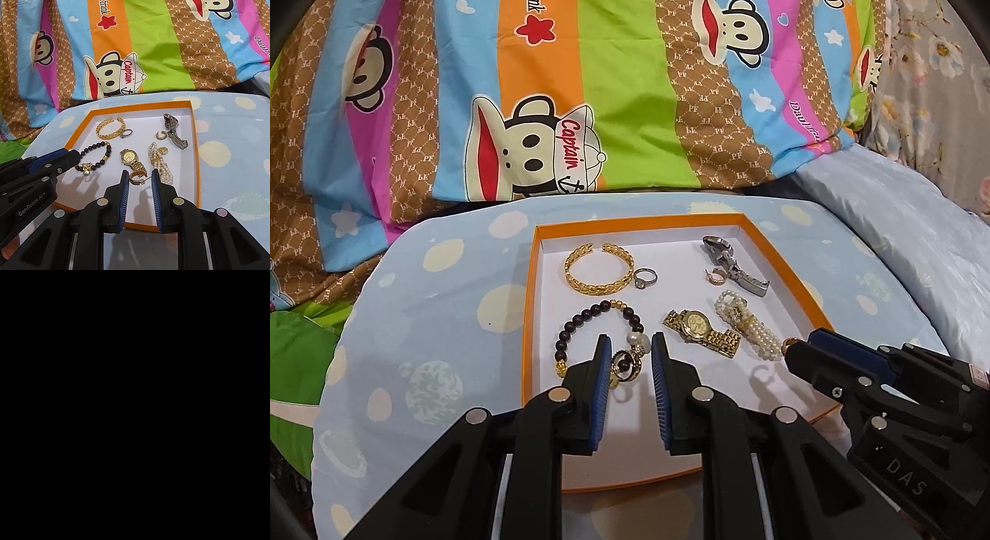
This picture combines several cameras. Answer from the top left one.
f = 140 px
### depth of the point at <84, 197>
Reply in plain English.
Roughly 17.6 cm.

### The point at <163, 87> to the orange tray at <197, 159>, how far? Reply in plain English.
roughly 30.1 cm

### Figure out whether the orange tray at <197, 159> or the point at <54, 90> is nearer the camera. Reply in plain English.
The orange tray at <197, 159>, by the look of it.

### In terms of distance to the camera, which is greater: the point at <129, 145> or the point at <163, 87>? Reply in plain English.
The point at <163, 87> is further.

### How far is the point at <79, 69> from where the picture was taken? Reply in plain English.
Close to 46.1 cm.

